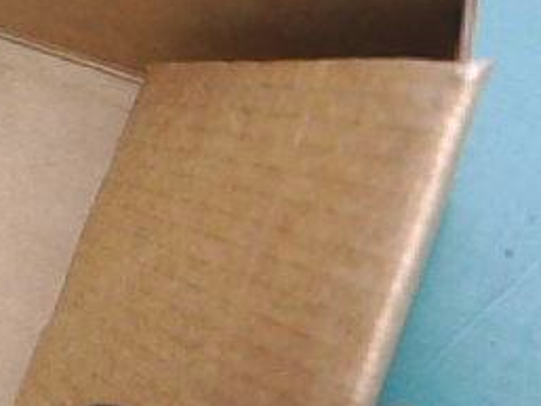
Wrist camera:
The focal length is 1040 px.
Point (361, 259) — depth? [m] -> 0.143 metres
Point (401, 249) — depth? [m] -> 0.137 metres
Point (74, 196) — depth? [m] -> 0.255 metres
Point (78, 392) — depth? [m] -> 0.209 metres
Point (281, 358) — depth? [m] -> 0.151 metres
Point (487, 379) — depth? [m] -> 0.236 metres
